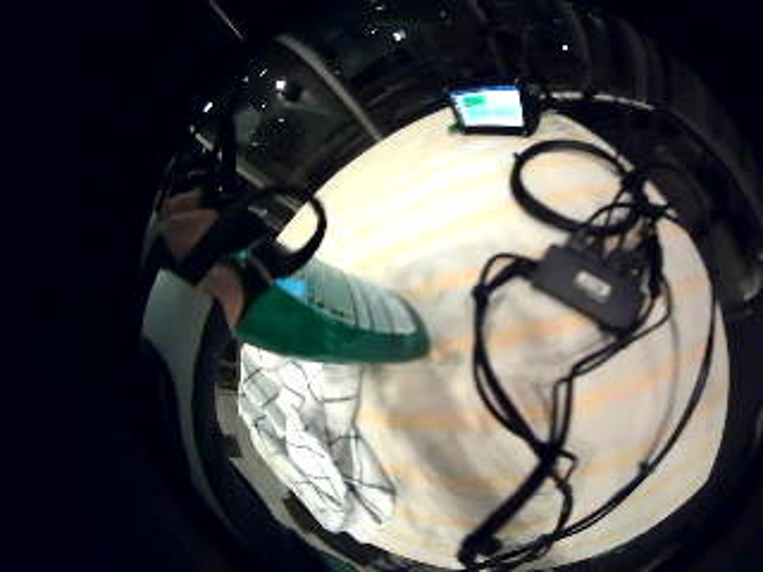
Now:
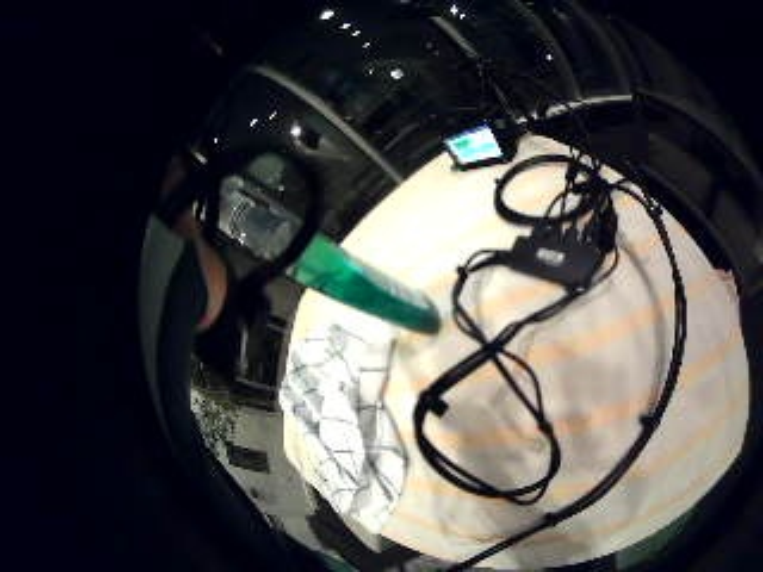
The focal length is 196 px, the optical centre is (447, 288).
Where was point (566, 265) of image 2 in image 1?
[610, 302]
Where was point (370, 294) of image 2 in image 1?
[331, 331]
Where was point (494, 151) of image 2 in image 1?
[513, 118]
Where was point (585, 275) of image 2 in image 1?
[630, 319]
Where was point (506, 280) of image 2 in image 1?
[525, 299]
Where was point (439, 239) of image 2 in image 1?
[430, 221]
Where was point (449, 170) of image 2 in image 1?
[447, 130]
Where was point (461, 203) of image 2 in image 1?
[463, 176]
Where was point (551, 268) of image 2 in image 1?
[591, 301]
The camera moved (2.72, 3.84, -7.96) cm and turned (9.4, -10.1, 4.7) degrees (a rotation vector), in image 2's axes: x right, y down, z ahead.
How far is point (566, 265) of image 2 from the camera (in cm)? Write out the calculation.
In image 1: (610, 302)
Lens distortion: too large to triangulate
Depth by eye ≈ 16.9 cm
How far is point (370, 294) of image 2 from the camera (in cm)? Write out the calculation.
In image 1: (331, 331)
Lens distortion: too large to triangulate
Depth by eye ≈ 17.1 cm
